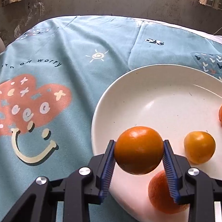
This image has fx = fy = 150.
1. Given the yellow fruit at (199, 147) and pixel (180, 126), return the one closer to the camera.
The yellow fruit at (199, 147).
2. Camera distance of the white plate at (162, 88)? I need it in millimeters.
228 millimeters.
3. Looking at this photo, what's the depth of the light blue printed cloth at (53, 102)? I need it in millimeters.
209 millimeters.
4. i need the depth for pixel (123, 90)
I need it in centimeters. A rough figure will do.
21 centimeters.
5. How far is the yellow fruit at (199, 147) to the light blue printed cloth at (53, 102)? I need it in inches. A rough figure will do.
8 inches.
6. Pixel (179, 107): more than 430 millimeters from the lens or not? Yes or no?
No.
